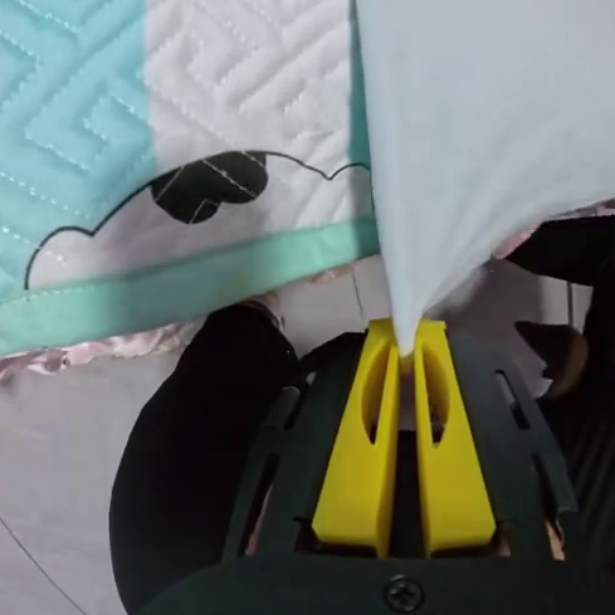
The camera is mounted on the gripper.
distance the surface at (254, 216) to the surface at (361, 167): 6 centimeters.
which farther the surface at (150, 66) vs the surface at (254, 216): The surface at (254, 216).
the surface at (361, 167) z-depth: 17 centimeters.
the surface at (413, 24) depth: 15 centimeters.
